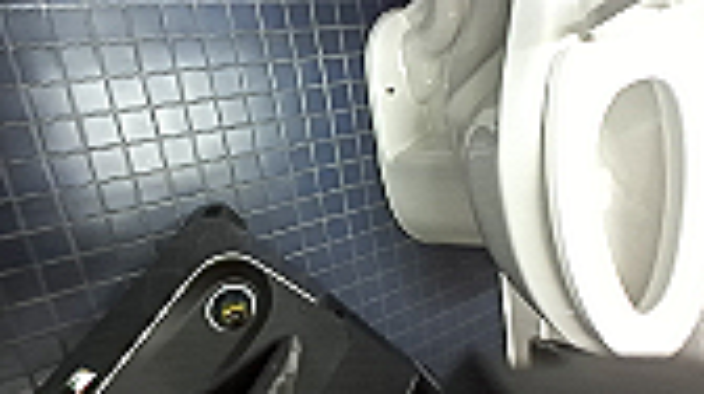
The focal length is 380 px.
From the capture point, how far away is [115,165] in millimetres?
592

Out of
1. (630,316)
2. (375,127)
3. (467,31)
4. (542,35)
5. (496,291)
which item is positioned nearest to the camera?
(542,35)

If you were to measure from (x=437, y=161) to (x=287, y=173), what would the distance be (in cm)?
28.1

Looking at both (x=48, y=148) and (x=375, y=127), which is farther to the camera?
(x=375, y=127)

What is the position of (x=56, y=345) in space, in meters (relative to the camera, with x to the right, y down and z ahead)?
(-0.452, 0.216, 0.579)

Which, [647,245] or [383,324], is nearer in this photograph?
[647,245]

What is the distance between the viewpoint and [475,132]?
50.5 cm

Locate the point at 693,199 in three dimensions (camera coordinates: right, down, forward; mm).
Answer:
(480, -11, 515)

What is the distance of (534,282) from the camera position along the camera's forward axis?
0.47 metres

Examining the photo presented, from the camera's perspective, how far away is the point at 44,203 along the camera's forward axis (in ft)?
1.83

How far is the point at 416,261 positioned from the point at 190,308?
0.57m

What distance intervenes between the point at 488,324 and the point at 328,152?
0.64 meters

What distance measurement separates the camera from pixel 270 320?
445mm

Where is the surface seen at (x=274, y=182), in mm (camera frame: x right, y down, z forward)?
(-136, -47, 706)

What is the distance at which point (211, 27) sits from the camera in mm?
636

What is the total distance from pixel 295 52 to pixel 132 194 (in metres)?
0.38

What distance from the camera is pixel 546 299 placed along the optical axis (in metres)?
0.47

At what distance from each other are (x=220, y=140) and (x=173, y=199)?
0.418ft

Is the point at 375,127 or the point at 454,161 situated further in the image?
the point at 375,127

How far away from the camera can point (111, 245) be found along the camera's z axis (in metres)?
0.60

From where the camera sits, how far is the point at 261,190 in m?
0.70

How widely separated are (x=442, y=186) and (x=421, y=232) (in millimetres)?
162

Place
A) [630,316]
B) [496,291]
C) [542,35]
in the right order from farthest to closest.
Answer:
1. [496,291]
2. [630,316]
3. [542,35]
